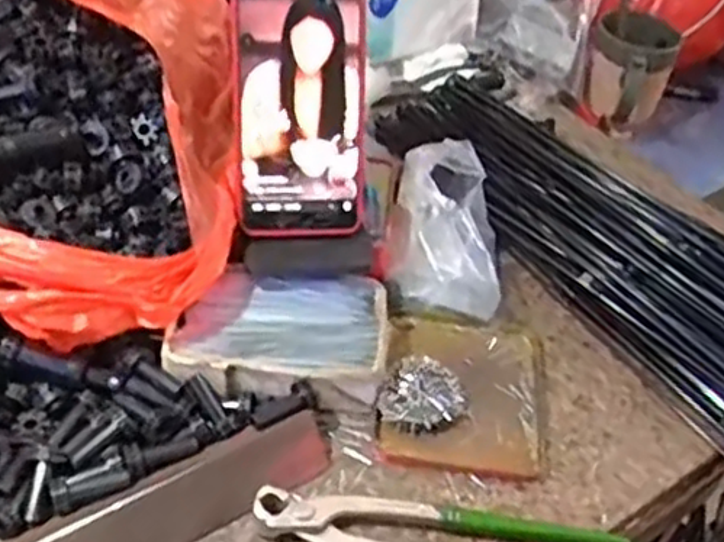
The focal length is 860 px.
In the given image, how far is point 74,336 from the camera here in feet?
1.552

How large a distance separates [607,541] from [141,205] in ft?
1.081

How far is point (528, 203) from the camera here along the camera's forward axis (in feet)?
2.089

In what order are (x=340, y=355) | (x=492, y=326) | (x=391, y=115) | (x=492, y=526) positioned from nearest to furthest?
(x=492, y=526) → (x=340, y=355) → (x=492, y=326) → (x=391, y=115)

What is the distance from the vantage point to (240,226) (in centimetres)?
53.0

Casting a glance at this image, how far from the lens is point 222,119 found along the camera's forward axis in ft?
1.753

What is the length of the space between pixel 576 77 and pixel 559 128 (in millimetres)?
79

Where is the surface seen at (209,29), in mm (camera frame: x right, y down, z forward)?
(-93, -147, 536)

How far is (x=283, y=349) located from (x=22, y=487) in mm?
159

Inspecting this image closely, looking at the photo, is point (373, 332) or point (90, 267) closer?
point (90, 267)

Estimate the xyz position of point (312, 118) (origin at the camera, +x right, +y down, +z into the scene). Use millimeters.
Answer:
(-29, -91, 522)

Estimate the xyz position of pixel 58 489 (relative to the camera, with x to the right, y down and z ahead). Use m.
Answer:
(-0.152, 0.110, 0.430)

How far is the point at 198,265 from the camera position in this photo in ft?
1.599

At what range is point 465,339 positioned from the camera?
0.575m

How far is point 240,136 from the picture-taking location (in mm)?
517

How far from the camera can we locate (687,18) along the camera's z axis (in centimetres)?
95.8

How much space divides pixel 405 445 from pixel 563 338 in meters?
0.159

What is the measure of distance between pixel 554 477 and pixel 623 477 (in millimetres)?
43

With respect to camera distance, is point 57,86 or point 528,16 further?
point 528,16

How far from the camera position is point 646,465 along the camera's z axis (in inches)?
20.07

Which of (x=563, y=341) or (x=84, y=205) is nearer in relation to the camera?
(x=84, y=205)

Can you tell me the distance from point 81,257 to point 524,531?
0.281 metres

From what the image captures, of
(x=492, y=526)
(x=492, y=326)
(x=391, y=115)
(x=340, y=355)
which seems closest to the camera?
(x=492, y=526)
